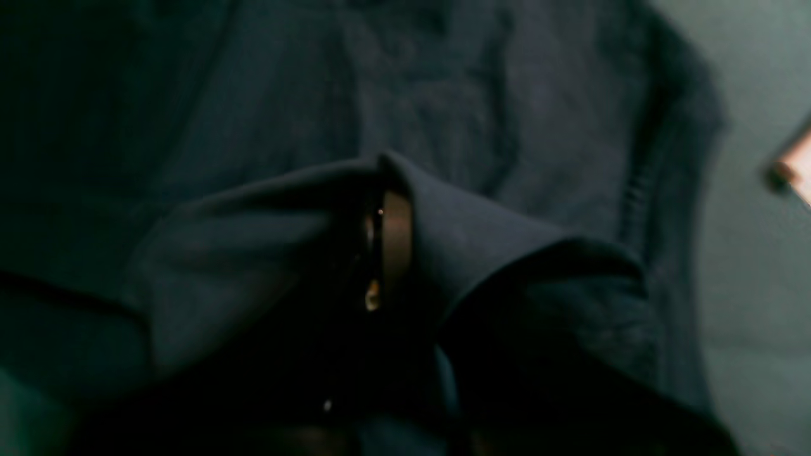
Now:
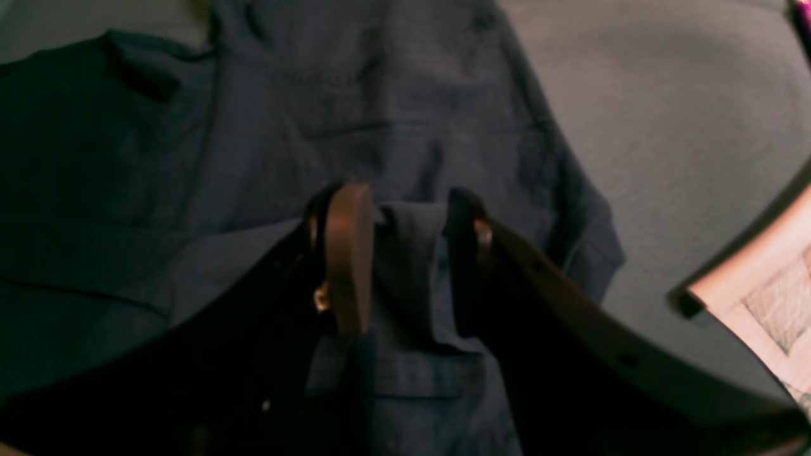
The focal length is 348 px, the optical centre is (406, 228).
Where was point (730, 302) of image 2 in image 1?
out of view
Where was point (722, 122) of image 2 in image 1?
out of view
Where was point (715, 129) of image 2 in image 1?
out of view
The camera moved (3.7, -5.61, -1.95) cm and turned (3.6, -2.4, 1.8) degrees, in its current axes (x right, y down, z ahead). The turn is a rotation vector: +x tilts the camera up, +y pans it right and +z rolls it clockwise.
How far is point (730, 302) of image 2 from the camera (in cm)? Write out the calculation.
Match in image 1: out of view, so can't triangulate
Depth by eye ≈ 14.6 cm
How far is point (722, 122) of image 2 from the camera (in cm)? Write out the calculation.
Match in image 1: out of view, so can't triangulate
Depth by eye ≈ 17.1 cm
